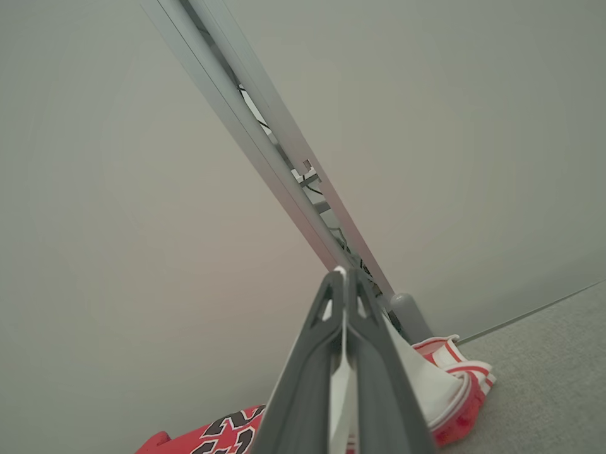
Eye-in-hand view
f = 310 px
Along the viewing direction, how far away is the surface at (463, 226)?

The surface at (463, 226) sits about 42.2 centimetres away.

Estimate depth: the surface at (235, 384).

Approximately 56.3 centimetres.

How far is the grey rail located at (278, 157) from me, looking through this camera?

I'd estimate 41.1 centimetres.

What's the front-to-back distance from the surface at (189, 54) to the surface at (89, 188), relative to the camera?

By about 6.9 centimetres.

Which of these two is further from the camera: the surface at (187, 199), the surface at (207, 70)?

The surface at (187, 199), it's more distant.

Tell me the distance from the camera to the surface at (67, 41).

It's roughly 38.3 centimetres from the lens.

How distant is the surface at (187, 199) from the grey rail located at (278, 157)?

It's about 13.6 centimetres.

